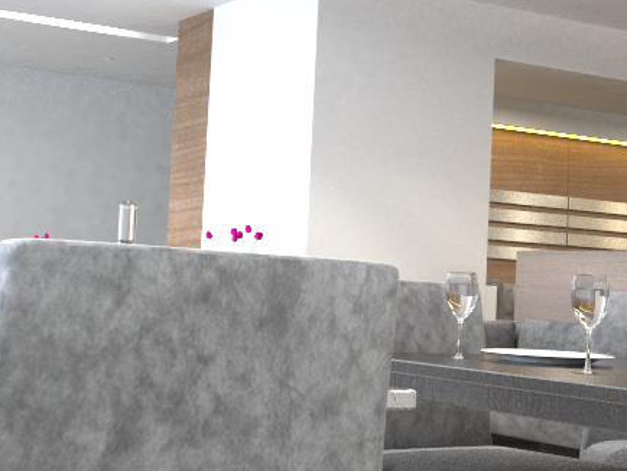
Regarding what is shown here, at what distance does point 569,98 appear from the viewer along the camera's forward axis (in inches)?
356

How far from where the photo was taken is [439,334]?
242 centimetres

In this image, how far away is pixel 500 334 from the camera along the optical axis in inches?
259

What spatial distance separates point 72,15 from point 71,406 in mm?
7874

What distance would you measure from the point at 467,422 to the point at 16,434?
1.61m

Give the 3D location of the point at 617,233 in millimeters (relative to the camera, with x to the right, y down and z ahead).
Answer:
(2353, -18, 9904)

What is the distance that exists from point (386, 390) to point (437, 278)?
20.6ft

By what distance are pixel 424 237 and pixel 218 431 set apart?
6356 mm

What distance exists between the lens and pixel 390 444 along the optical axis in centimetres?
233

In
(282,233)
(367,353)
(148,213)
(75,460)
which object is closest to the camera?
(75,460)

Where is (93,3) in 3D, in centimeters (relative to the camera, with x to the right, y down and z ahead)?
(-141, -149, 815)

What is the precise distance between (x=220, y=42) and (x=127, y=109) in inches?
136

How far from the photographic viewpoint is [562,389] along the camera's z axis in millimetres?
1614

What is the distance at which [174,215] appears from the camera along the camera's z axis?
27.7 ft

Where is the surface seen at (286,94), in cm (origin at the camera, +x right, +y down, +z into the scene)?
(-15, -80, 724)

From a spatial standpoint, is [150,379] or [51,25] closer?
[150,379]

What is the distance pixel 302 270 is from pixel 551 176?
8.69 m

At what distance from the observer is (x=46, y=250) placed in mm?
933

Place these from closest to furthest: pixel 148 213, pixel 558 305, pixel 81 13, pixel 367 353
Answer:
pixel 367 353, pixel 558 305, pixel 81 13, pixel 148 213

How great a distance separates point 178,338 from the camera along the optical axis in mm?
1008

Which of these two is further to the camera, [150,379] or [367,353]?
[367,353]

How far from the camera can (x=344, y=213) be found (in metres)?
7.07

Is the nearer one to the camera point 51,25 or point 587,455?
point 587,455
